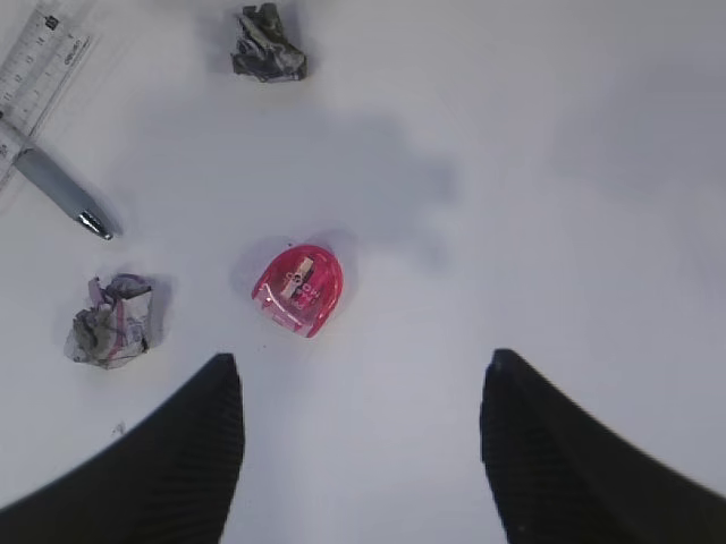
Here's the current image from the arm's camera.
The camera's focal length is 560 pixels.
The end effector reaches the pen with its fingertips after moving 0.151 meters left, 0.002 meters up and 0.161 meters forward.
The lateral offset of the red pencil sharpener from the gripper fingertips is 0.026 meters left.
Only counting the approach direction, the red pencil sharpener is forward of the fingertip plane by 0.128 meters.
